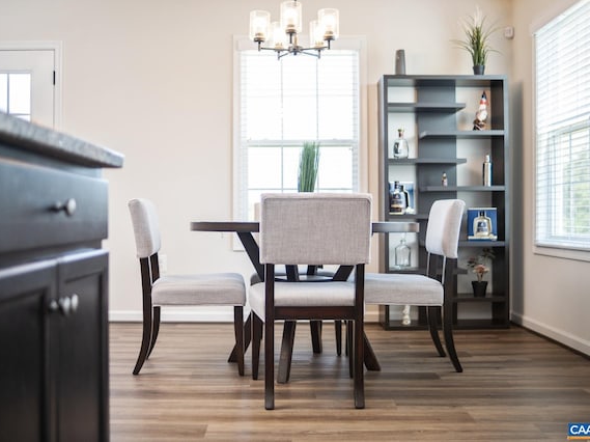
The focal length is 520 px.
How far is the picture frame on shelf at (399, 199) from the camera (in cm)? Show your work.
Edge pixels: (401, 181), (401, 214)
True span ≈ 25.6 cm
Span in pixels = 214 - 181 = 33 px
Depth = focal length · true span / span in pixels = 520 · 25.6 / 33 = 403.4 cm
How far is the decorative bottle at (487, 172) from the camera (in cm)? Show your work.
Edge pixels: (487, 154), (487, 186)
True span ≈ 24.8 cm
Span in pixels = 186 - 154 = 32 px
Depth = focal length · true span / span in pixels = 520 · 24.8 / 32 = 403.0 cm
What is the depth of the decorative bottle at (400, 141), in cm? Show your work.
Edge pixels: (400, 128), (400, 158)
True span ≈ 23.6 cm
Span in pixels = 158 - 128 = 30 px
Depth = focal length · true span / span in pixels = 520 · 23.6 / 30 = 409.1 cm
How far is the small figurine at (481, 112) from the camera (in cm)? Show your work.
Edge pixels: (485, 90), (478, 130)
True span ≈ 31.2 cm
Span in pixels = √((485 - 478)² + (130 - 90)²) = 41 px
Depth = focal length · true span / span in pixels = 520 · 31.2 / 41 = 395.7 cm
